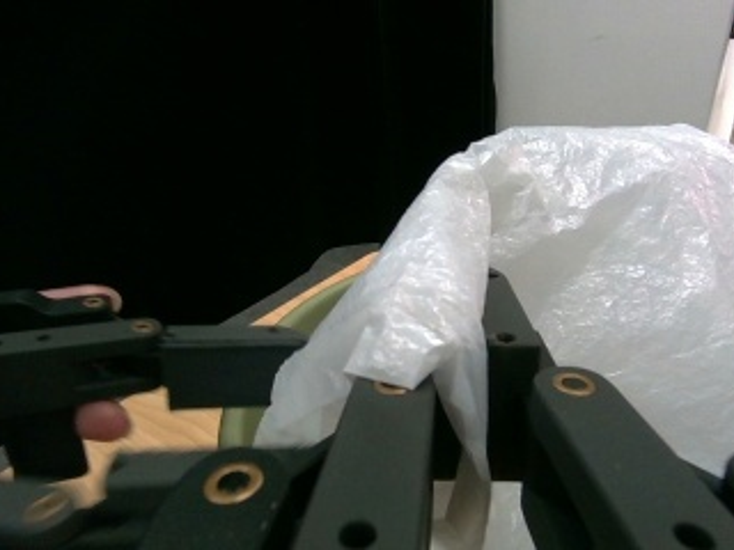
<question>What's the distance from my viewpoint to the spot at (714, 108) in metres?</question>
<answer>1.48</answer>
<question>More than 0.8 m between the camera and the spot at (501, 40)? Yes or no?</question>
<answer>Yes</answer>
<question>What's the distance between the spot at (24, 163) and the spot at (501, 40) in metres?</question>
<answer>1.46</answer>
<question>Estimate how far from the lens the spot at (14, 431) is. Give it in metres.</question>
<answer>0.15</answer>
